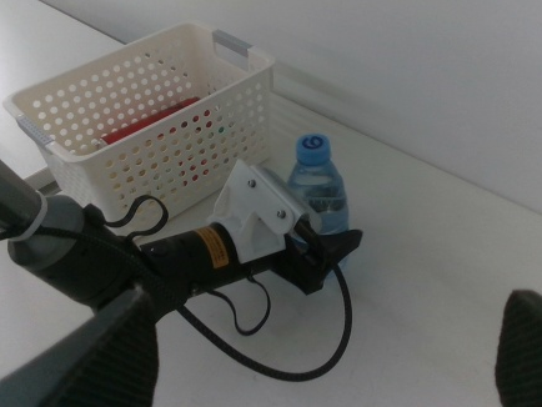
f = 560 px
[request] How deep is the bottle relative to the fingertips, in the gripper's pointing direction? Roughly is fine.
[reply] 39 cm
